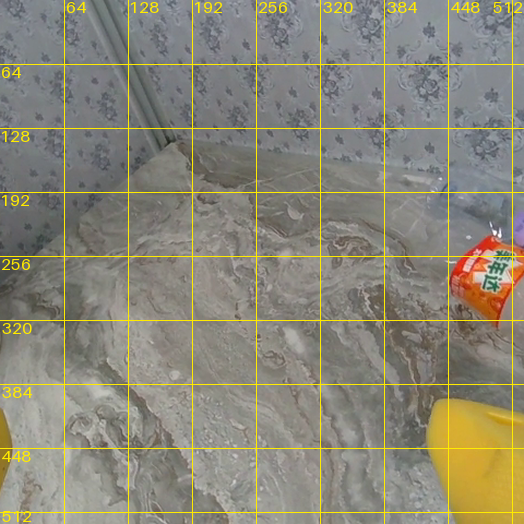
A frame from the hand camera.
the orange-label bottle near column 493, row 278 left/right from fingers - 19 centimeters to the right
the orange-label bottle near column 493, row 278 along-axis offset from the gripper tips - 19 centimeters
